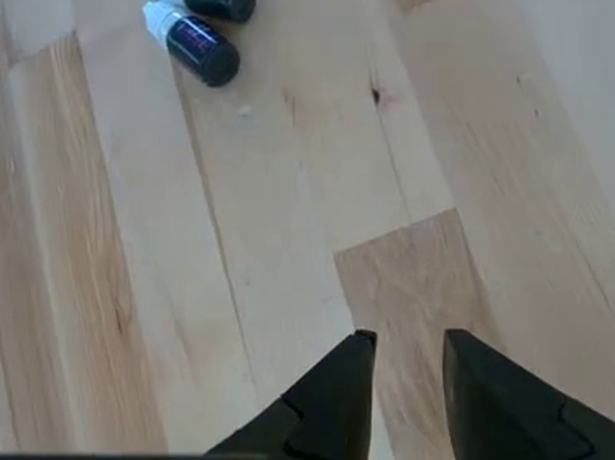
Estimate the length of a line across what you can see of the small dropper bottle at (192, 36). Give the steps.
True size ≈ 1.8 cm
Opposite edges: (175, 58), (204, 23)
Apparent size = sqrt((204 - 175)^2 + (58 - 23)^2) = 45 px
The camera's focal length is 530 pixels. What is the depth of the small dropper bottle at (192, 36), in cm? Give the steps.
Distance from the camera = focal length * true size / apparent size = 530 * 1.8 / 45 = 21.2 cm
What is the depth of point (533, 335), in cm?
16.6
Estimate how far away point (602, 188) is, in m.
0.164
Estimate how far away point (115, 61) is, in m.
0.234
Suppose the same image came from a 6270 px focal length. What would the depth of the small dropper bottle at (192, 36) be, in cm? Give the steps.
Distance from the camera = focal length * true size / apparent size = 6270 * 1.8 / 45 = 250.8 cm
